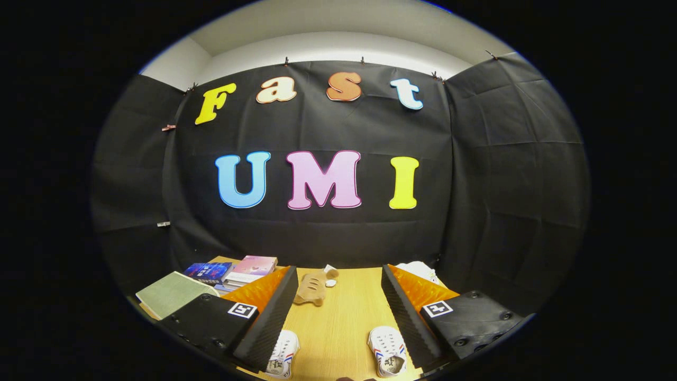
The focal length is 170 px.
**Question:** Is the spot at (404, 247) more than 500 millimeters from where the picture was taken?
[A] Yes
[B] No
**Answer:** [A] Yes

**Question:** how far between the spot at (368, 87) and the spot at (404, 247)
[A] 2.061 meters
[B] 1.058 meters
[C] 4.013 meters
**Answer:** [B] 1.058 meters

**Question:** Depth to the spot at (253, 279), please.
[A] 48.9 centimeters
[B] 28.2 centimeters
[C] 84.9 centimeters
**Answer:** [A] 48.9 centimeters

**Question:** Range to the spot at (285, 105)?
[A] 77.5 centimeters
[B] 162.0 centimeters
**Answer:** [A] 77.5 centimeters

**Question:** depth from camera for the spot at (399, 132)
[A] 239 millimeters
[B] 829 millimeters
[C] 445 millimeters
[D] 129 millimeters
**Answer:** [B] 829 millimeters

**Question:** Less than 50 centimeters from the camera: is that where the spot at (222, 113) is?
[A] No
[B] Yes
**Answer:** [A] No

